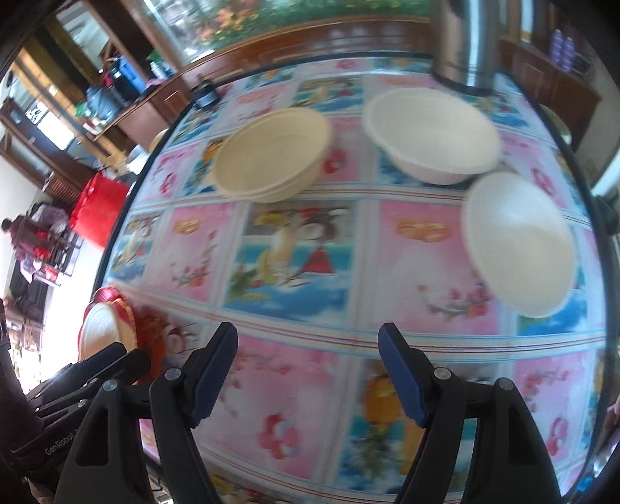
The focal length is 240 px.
Of the two, the spot at x=464, y=316 and the tan bowl at pixel x=271, y=153, the one nearest the camera is the spot at x=464, y=316.
The direct distance between the spot at x=164, y=199 and the spot at x=203, y=320 works out to 23.1 cm.
The distance of the spot at x=433, y=358 from the tan bowl at pixel x=271, y=153 is about 29.4 cm.
The spot at x=203, y=320 is more remote from the camera than the spot at x=433, y=358 by 6.8 cm.
From the lens, the spot at x=164, y=199 is about 33.2 cm away.
The straight-line distance between the spot at x=464, y=316 and the spot at x=199, y=327 is 25.5 cm.
